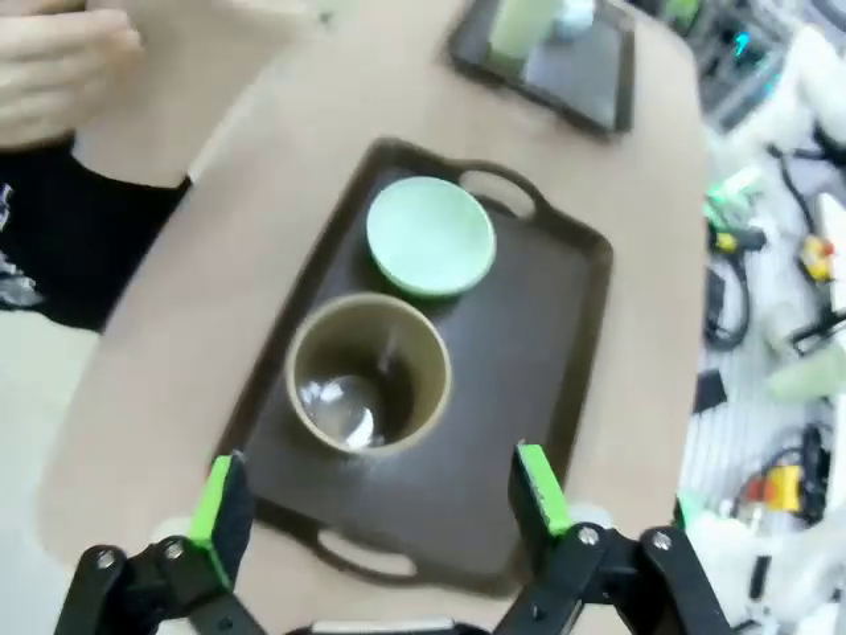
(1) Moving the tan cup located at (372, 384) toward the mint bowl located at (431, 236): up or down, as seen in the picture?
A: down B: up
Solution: B
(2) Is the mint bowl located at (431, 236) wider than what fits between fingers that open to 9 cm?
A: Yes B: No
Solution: A
